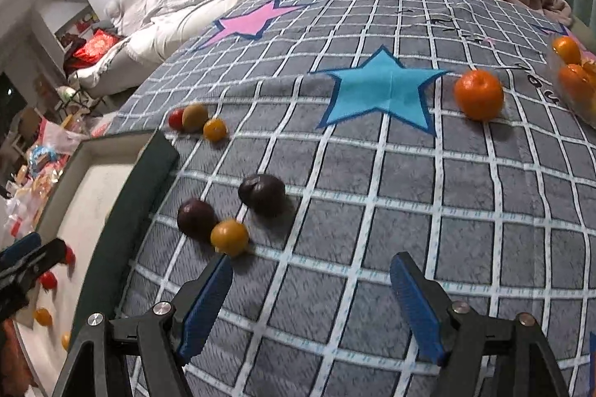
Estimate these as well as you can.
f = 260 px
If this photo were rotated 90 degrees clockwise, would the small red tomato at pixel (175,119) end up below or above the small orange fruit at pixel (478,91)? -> Above.
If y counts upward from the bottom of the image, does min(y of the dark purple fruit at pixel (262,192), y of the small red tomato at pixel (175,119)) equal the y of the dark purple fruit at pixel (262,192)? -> Yes.
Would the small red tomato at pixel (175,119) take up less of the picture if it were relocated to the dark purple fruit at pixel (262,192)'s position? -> No.
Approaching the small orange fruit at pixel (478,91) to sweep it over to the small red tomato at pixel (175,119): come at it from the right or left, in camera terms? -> Right.
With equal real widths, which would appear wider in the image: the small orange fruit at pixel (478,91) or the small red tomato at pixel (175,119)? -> The small orange fruit.
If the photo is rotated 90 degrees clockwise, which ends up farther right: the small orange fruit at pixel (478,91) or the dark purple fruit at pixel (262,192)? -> The small orange fruit.
